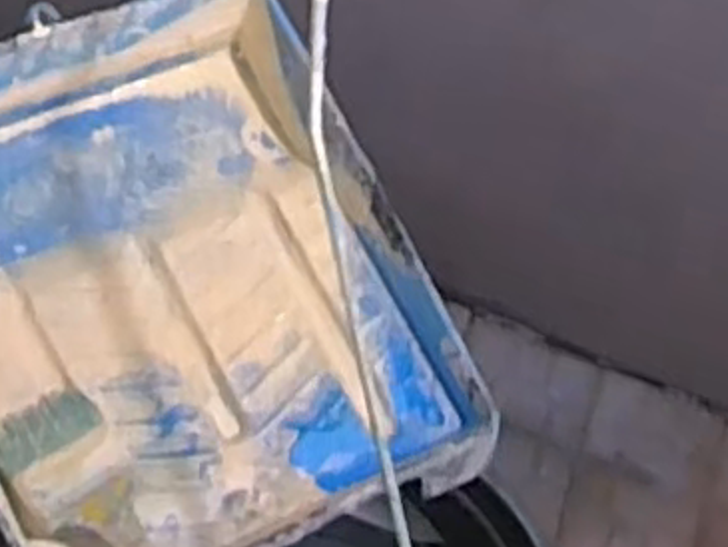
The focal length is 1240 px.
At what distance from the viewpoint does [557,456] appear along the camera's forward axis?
5.440 feet

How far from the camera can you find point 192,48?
83.6 centimetres

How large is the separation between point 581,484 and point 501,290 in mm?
292

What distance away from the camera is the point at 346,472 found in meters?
0.745

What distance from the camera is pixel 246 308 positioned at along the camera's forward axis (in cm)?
78.0

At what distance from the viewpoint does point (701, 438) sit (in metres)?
1.744

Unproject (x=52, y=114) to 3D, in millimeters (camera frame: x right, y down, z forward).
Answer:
(-205, -104, 817)

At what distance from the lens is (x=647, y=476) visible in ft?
5.658

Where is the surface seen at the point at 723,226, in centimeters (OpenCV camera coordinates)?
(48.8, -6.4, 170.4)

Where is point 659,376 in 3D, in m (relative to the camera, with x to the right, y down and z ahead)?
(0.409, 0.143, 1.730)

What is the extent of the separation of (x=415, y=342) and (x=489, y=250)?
886 mm

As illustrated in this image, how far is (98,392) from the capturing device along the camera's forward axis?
2.416 feet

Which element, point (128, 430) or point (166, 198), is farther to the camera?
point (166, 198)

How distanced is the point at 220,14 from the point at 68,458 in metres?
0.315

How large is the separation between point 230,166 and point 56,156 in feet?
0.371

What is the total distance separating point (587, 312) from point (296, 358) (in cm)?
97.6

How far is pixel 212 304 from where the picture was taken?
781 millimetres

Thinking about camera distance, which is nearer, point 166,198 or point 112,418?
point 112,418

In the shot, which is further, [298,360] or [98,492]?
[298,360]

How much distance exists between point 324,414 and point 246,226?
136mm

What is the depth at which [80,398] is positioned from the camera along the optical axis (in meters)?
0.728
